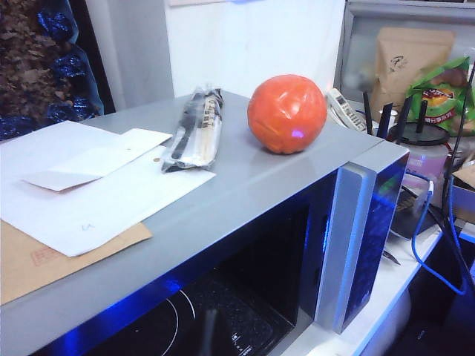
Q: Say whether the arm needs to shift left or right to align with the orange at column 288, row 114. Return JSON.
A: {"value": "right"}
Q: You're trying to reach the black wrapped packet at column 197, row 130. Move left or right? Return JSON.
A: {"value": "left"}
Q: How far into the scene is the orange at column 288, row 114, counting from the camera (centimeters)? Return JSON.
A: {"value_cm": 29.7}
